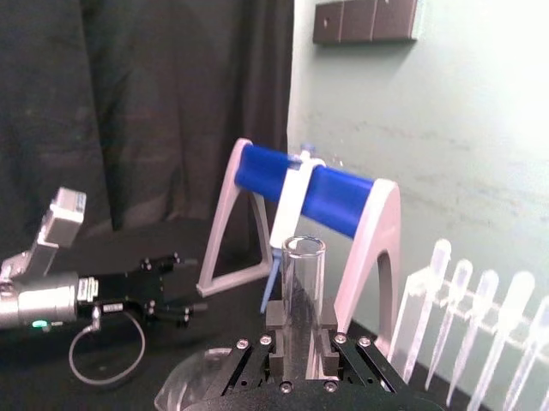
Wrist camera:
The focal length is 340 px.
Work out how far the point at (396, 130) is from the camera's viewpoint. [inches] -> 29.7 in
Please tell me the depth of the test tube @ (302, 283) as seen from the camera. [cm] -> 13.3 cm
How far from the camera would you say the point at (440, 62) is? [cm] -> 65.7 cm
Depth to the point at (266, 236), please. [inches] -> 26.2 in
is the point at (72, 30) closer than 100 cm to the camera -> yes
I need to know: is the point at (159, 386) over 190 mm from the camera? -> yes
